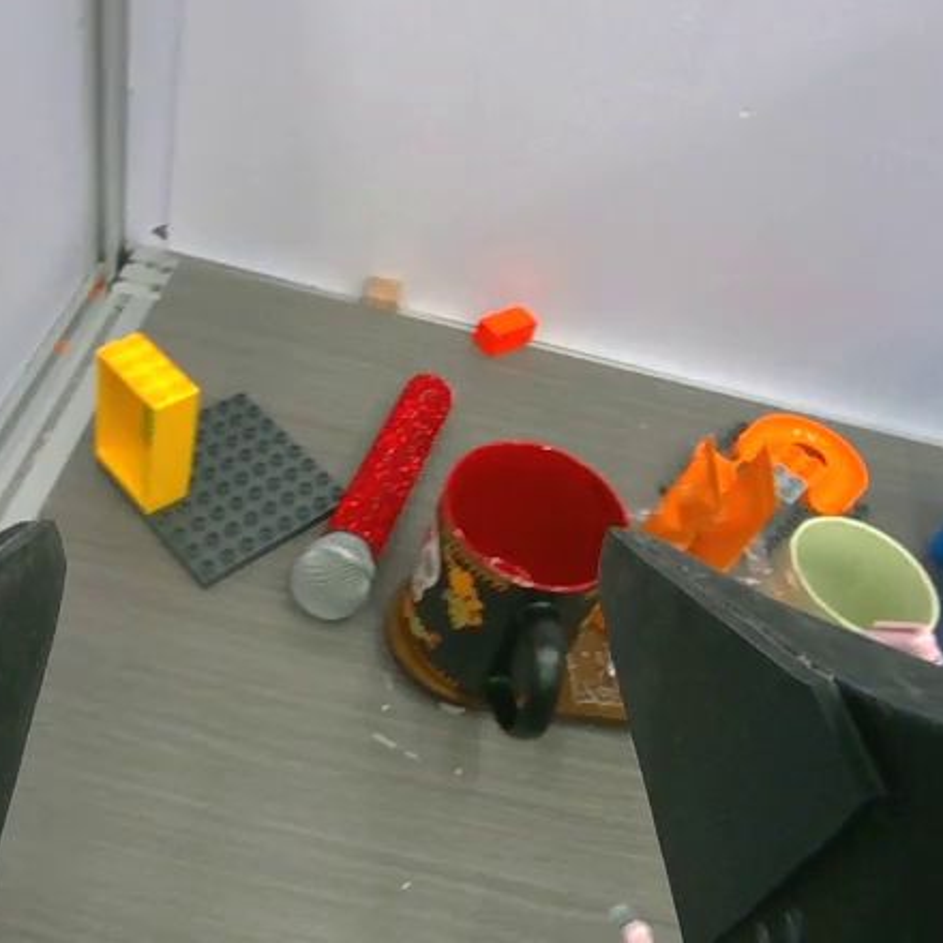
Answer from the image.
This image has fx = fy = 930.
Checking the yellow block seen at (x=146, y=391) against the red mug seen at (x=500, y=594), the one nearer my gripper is the red mug.
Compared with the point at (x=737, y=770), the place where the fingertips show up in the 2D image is higher.
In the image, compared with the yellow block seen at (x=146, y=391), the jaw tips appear lower.
